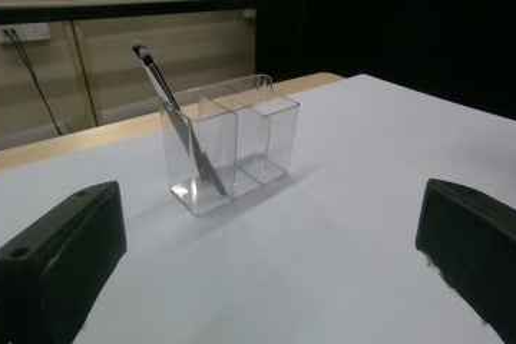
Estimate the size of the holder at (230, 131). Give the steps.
True size: about 13.4 cm
Opposite edges: (166, 158), (295, 130)
Size in pixels = sqrt((295 - 166)^2 + (158 - 130)^2) = 132 px
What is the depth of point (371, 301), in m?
0.229
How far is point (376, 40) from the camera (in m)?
1.194
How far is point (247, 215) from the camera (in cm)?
30.1
